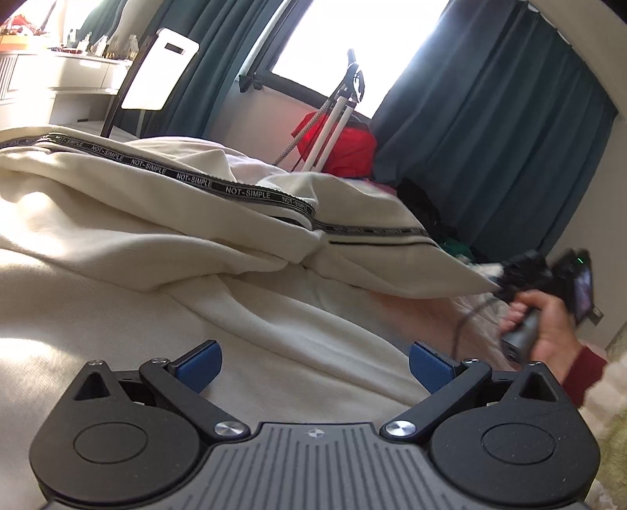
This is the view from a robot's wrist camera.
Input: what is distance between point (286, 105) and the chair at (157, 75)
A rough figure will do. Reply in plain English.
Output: The Euclidean distance from point (286, 105) to the chair at (157, 75) measures 790 mm.
